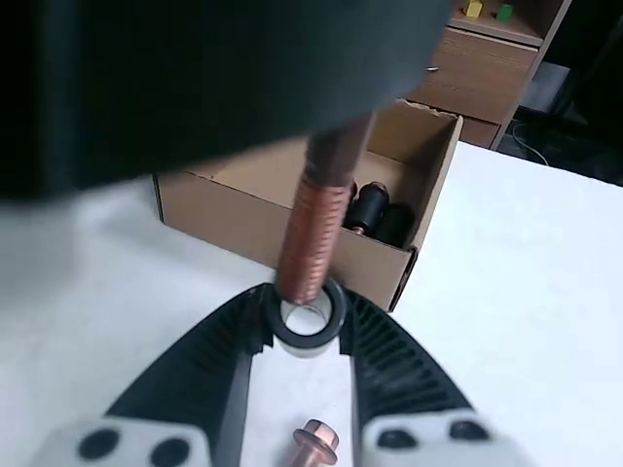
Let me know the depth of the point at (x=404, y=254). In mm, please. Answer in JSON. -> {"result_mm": 261}
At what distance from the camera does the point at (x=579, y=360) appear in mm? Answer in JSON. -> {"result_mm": 296}
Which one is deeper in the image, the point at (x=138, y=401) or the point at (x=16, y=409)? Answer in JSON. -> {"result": "point at (x=16, y=409)"}
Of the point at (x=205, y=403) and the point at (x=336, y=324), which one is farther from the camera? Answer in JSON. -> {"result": "point at (x=336, y=324)"}
